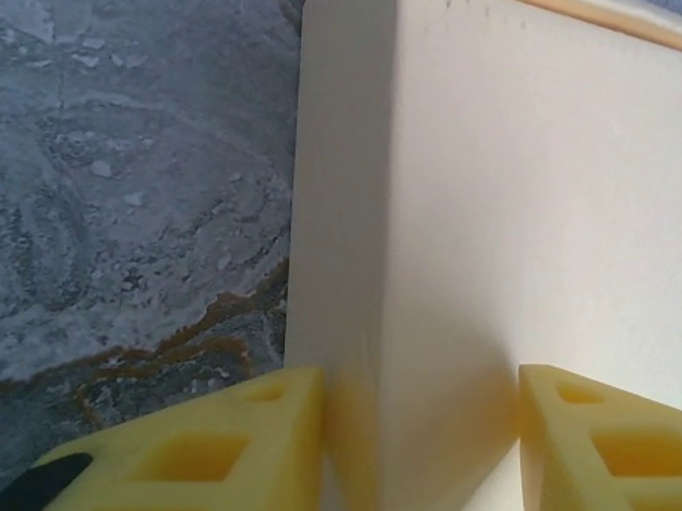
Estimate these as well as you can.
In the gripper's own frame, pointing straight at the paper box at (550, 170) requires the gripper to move up.
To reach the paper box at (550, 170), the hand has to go right.
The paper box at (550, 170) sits 3.9 inches from the camera.
